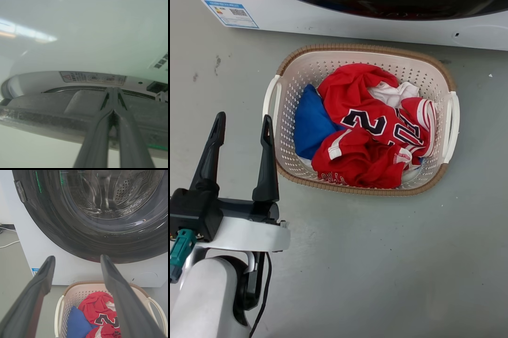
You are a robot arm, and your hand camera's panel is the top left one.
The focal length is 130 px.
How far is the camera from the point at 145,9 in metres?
0.05

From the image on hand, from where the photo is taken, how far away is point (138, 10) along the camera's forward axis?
56mm

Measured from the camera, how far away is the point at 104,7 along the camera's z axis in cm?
6.1

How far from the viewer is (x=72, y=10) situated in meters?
0.07

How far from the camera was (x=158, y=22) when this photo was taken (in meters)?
0.06

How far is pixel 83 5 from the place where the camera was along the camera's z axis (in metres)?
0.06

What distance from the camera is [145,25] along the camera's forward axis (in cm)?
6.2

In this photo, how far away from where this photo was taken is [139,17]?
0.06m
